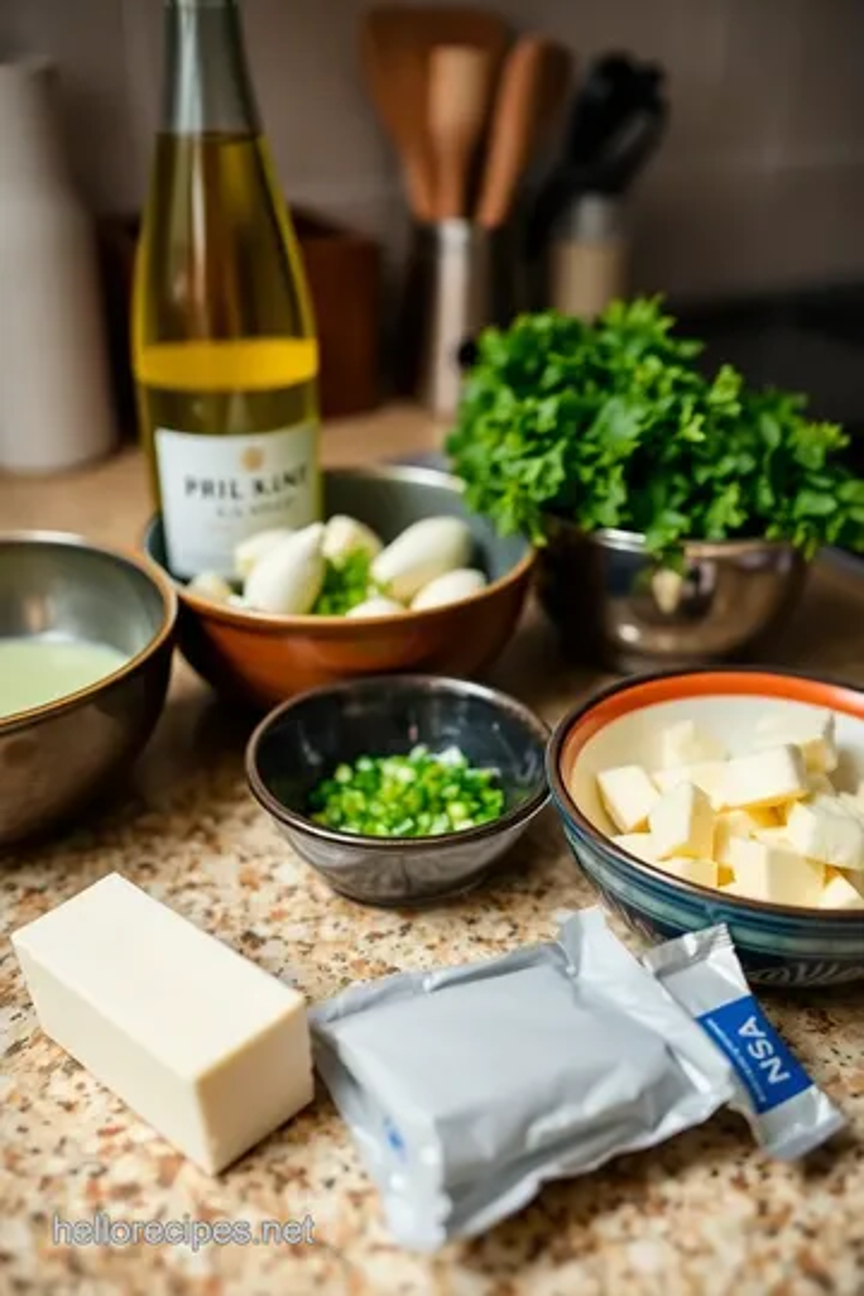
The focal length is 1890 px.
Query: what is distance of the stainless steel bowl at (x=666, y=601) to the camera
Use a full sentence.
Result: The camera sees the stainless steel bowl at (x=666, y=601) at a depth of 78.9 centimetres.
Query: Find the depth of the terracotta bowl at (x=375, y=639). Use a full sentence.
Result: Relative to the camera, the terracotta bowl at (x=375, y=639) sits at a depth of 74.7 centimetres.
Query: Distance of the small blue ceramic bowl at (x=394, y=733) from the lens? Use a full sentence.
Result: The estimated depth of the small blue ceramic bowl at (x=394, y=733) from the camera is 75.5 centimetres.
